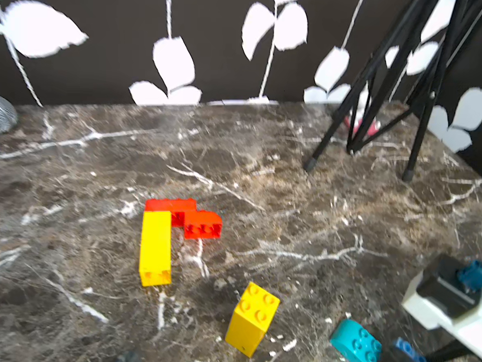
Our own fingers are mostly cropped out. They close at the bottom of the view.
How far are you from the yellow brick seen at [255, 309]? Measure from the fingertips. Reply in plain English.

Measured at the fingertips, my distance to the yellow brick seen at [255, 309] is 0.151 meters.

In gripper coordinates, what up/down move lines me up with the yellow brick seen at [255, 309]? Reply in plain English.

The up/down move of the end effector in its own frame that lines it up with the yellow brick seen at [255, 309] is 0.099 meters down.

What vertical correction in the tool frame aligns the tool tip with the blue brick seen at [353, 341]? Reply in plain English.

The gripper's vertical error to the blue brick seen at [353, 341], expressed in its own frame, is 0.174 meters down.

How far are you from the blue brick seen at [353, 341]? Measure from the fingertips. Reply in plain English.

Measured at the fingertips, my distance to the blue brick seen at [353, 341] is 0.248 meters.

